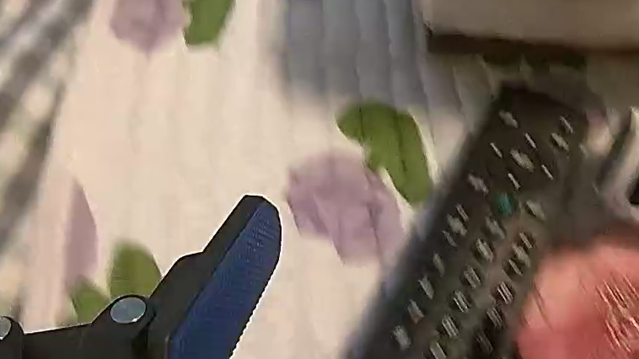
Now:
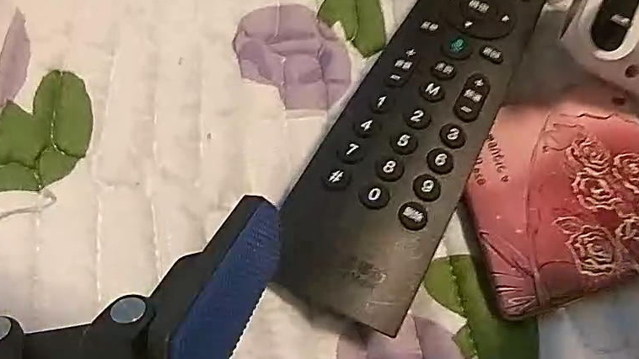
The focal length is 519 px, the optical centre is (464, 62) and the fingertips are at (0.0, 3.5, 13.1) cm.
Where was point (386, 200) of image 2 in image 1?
[447, 355]
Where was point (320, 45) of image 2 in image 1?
[370, 196]
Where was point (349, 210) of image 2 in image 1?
out of view
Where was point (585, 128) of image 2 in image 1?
[618, 271]
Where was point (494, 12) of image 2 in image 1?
[536, 164]
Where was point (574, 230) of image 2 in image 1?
out of view
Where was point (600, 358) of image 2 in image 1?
out of view
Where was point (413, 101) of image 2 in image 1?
[465, 259]
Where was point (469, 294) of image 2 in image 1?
out of view
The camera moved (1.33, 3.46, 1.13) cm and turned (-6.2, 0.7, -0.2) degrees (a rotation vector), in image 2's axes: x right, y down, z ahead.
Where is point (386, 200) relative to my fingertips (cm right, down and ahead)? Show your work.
Same point in image 1: (447, 355)
Lens distortion: too large to triangulate
Estimated depth ≈ 12.8 cm
Right of the camera = (x − centre x) × depth ÷ focal length = (386 − 464) × 12.8 ÷ 519 = -1.9 cm
Down from the camera = (y − centre y) × depth ÷ focal length = (200 − 62) × 12.8 ÷ 519 = 3.4 cm
Offset = (right, down, depth) − fingertips = (-1.9, 3.4, 12.8) − (0.0, 3.5, 13.1) = (-1.9, -0.1, -0.3) cm
Would closing now pinch that exact spot? yes
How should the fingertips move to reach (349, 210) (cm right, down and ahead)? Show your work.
Same point in image 1: out of view, so can't triangulate
Estimated depth ≈ 12.6 cm
Right of the camera ≈ -2.9 cm
Down from the camera ≈ 3.7 cm
Offset = (right, down, depth) − fingertips = (-2.9, 3.7, 12.6) − (0.0, 3.5, 13.1) = (-2.9, 0.2, -0.5) cm
Would closing now pinch that exact spot? maybe
